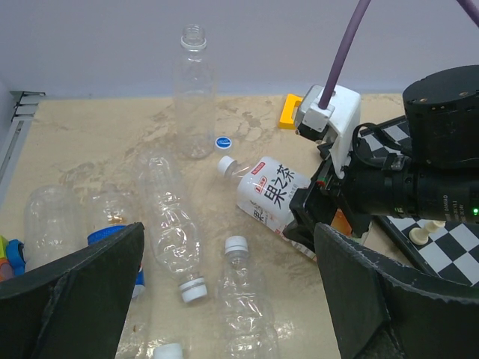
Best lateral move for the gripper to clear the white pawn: left.
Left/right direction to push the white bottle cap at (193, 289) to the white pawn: right.
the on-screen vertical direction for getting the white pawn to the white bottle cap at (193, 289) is down
